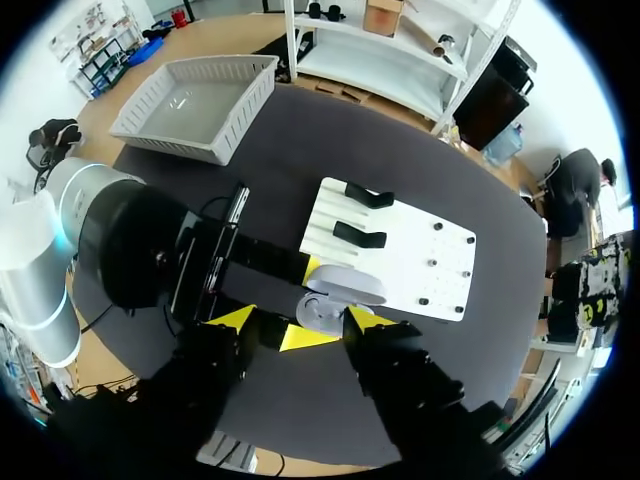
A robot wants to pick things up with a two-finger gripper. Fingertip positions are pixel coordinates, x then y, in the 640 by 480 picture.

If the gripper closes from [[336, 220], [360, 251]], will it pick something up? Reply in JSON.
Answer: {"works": false, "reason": "slips"}

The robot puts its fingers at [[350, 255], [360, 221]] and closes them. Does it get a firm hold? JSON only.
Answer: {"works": true}

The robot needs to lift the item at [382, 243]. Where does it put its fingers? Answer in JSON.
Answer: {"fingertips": [[352, 253], [359, 223]]}

